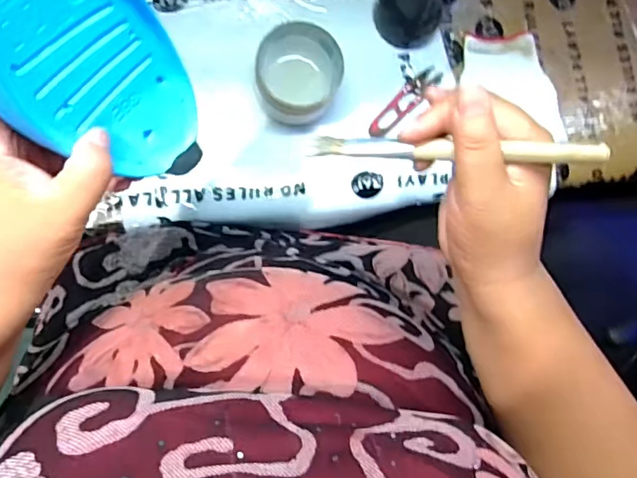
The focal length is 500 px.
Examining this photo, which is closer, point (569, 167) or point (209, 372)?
point (209, 372)

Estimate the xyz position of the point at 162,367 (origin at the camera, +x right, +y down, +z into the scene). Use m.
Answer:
(-0.094, 0.077, 0.303)

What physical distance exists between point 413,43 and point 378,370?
37.4cm

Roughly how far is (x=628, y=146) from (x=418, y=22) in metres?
0.282

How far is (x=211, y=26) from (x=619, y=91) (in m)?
0.457

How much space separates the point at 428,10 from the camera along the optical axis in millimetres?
501

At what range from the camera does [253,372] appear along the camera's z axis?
0.986ft

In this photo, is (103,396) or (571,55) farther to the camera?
(571,55)

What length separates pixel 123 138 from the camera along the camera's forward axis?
29.9 centimetres

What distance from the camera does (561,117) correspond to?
22.56 inches

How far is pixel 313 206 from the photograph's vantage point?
20.14 inches

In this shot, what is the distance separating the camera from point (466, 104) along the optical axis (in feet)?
0.786

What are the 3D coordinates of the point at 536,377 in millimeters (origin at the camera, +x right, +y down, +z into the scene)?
(129, 82, 300)

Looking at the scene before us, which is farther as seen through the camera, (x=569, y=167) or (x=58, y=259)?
(x=569, y=167)

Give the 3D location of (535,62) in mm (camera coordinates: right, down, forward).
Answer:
(238, -194, 553)

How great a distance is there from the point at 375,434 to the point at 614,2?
23.44 inches

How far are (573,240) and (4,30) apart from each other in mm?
762

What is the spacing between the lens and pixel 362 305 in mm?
357

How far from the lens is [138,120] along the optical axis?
303 millimetres

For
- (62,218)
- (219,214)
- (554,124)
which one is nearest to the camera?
(62,218)

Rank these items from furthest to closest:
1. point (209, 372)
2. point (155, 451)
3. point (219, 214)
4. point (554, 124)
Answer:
point (554, 124) → point (219, 214) → point (209, 372) → point (155, 451)

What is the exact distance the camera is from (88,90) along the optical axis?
0.275 m

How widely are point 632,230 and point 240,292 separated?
655mm
